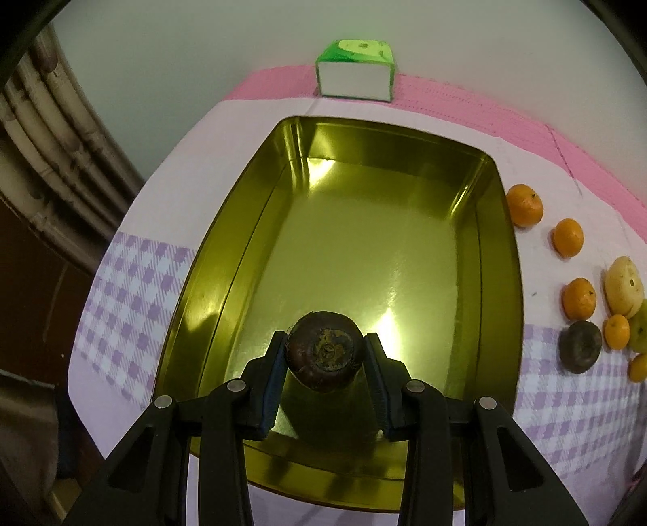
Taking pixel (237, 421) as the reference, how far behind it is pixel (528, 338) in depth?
~71 millimetres
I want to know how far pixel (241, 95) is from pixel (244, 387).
~398 millimetres
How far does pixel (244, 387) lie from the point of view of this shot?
~77 millimetres
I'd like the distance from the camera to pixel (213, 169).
~222 millimetres
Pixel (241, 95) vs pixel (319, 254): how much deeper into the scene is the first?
~125 millimetres
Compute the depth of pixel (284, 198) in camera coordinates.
~195 millimetres
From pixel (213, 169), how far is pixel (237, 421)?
~236 millimetres
